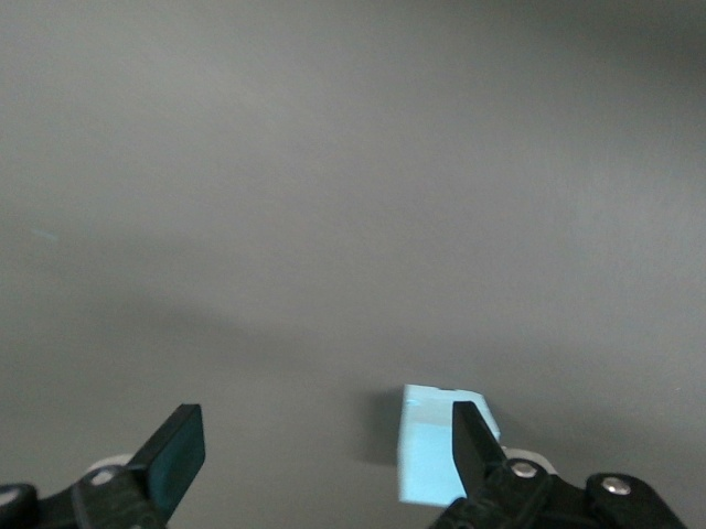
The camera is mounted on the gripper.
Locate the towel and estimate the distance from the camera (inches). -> not in the image
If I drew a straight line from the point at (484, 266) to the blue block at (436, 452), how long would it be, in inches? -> around 5.4 inches
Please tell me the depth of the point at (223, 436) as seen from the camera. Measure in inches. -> around 13.9 inches
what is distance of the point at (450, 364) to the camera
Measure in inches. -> around 13.1 inches
